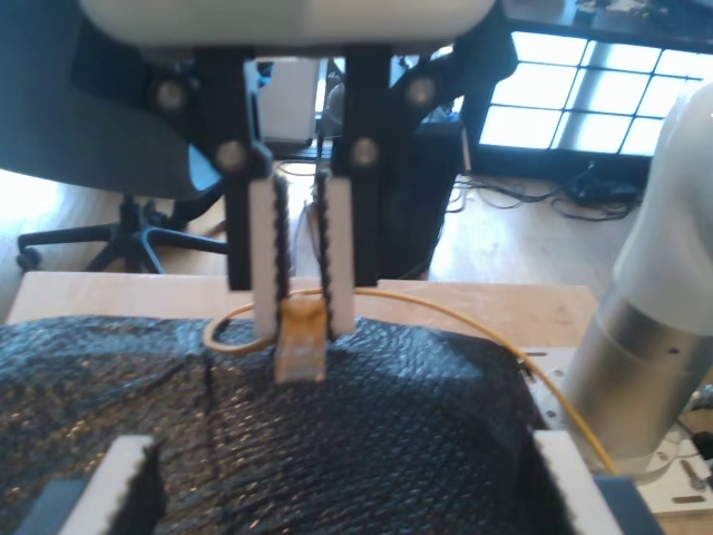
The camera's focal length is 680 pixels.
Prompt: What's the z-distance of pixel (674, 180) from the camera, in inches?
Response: 17.1 in, roughly.

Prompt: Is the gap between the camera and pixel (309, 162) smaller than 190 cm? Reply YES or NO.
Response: NO

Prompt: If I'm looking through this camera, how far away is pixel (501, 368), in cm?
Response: 53.1 cm or so.

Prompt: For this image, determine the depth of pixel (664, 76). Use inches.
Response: Roughly 101.0 in from the viewpoint.

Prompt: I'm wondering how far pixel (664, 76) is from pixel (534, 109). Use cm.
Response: They're about 49.9 cm apart.

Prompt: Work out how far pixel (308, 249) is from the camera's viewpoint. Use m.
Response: Its depth is about 2.038 m.

